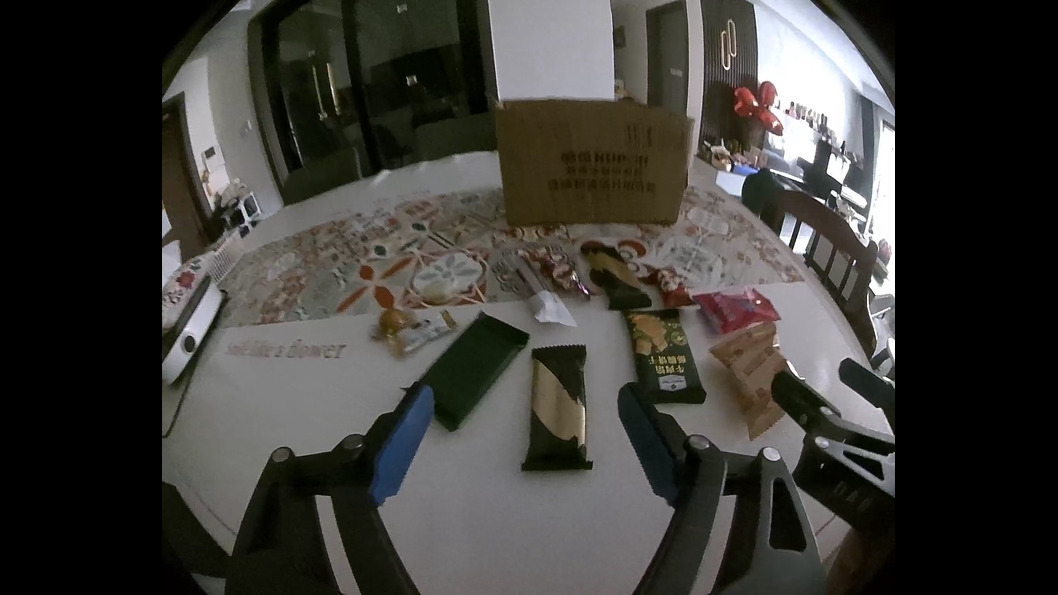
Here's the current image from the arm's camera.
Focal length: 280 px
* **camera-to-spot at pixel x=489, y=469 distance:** 5.8 inches.
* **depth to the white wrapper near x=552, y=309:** 8.6 inches.
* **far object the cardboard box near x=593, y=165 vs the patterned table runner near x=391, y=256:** The patterned table runner.
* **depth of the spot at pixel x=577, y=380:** 7.1 inches.
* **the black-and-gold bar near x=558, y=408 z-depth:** 6.5 inches.
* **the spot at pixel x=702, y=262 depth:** 10.6 inches.
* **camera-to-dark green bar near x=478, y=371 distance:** 7.5 inches.
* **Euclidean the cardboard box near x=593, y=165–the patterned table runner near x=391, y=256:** 10.3 inches.
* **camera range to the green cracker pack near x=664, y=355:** 7.1 inches.
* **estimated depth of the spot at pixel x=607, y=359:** 7.8 inches.
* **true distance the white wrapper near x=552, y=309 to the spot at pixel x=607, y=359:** 2.2 inches.
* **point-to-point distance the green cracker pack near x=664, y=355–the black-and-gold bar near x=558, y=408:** 3.3 inches.
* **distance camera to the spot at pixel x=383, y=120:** 46.0 inches.
